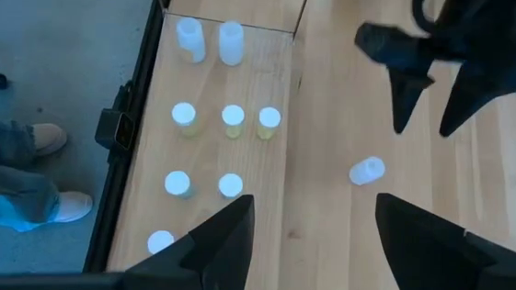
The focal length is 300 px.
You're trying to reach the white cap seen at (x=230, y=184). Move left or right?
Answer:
left
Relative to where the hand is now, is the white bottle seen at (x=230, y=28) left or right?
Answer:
left
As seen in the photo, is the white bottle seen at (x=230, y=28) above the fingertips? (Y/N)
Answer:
Y
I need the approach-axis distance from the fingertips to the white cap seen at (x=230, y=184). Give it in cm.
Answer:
20.8
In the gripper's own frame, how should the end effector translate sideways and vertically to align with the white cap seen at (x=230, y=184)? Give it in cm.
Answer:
left: 7.3 / down: 9.1
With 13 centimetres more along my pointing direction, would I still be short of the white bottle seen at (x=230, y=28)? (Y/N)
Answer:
Y
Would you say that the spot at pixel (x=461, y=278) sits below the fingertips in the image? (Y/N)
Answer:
Y
